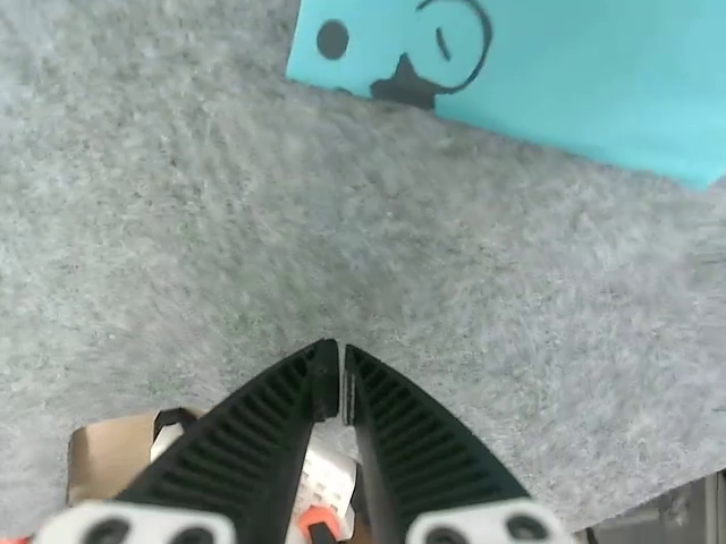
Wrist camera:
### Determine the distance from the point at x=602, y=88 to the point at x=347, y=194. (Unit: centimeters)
9 cm

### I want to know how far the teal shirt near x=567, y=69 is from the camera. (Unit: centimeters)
16 cm

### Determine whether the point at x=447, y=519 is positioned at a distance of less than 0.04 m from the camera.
no

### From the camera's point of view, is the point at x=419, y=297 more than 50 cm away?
no

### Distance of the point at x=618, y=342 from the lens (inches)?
9 in

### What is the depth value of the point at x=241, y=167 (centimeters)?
19 cm

